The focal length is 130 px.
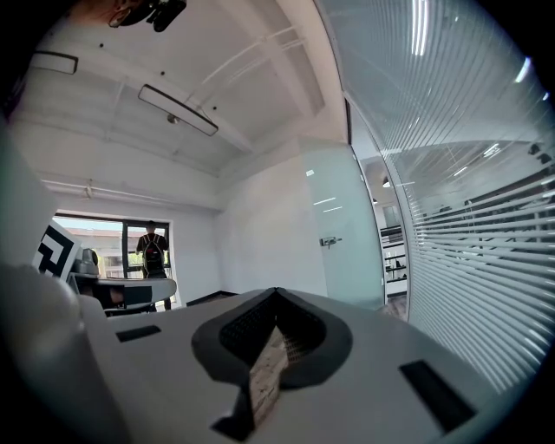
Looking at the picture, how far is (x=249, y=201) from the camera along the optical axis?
8.247 ft

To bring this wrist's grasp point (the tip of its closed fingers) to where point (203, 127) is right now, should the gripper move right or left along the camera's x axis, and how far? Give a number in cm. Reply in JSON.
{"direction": "left", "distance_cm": 102.5}

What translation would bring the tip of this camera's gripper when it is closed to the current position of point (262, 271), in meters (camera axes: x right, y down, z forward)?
(-0.262, 0.802, 2.162)

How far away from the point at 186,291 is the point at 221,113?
337.4 centimetres

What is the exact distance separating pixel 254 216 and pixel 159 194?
1701 mm

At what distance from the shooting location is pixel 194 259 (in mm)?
2419

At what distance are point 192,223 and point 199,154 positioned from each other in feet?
5.08

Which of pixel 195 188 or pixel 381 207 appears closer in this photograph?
pixel 381 207

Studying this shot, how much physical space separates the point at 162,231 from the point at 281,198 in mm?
2449

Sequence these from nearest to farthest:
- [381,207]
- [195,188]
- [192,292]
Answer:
[381,207]
[192,292]
[195,188]

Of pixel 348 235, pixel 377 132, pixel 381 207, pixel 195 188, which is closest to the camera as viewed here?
pixel 377 132

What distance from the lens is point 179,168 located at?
2.31 m

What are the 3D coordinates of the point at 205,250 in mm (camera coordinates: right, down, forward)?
(-1600, 574, 2665)

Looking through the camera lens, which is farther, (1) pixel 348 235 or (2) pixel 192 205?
(2) pixel 192 205

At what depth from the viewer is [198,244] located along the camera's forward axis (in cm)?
256.1

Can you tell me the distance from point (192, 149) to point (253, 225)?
6.984 feet

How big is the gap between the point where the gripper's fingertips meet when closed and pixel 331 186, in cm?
147.0

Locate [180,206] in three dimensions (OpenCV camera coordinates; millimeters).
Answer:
(-1913, -348, 2247)

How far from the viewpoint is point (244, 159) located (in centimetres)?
271.4

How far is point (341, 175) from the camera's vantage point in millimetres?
1435

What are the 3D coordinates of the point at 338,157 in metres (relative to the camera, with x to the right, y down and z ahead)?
(0.792, -0.866, 1.496)

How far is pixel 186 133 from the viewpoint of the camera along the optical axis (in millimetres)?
1889

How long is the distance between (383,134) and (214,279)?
347.7 centimetres

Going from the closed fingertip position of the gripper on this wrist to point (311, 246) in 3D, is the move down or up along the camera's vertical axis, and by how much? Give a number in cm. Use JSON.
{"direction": "down", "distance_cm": 28.2}

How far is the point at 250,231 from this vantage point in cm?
245.2

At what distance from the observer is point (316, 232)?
1.89m
